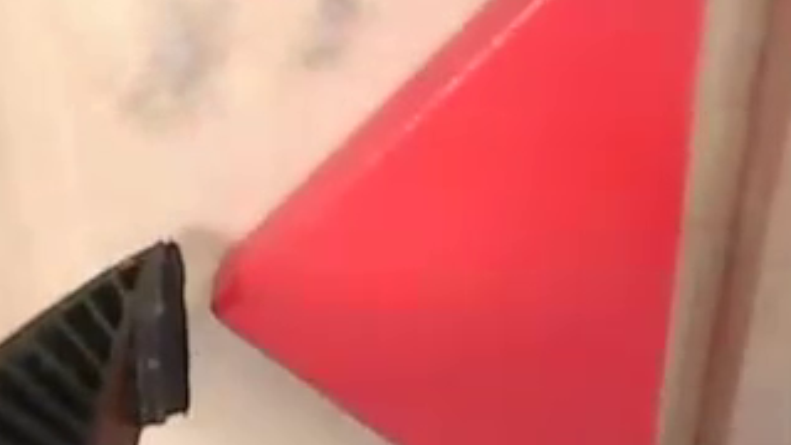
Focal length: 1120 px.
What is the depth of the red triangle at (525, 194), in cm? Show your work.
Physical size ~ 4.2 cm
Edge pixels: (315, 169), (683, 213)
Apparent size = sqrt((683 - 315)**2 + (213 - 169)**2) = 371 px
Distance from the camera = focal length * physical size / apparent size = 1120 * 4.2 / 371 = 12.7 cm
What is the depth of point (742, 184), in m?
0.135
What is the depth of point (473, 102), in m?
0.122
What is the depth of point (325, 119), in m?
0.133
